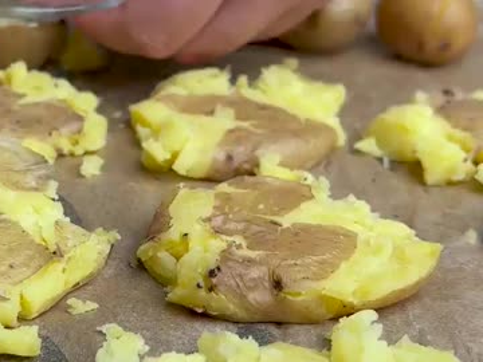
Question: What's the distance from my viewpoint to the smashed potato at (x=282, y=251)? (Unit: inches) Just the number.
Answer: 19

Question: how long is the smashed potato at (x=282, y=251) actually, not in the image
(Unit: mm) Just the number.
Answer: 82

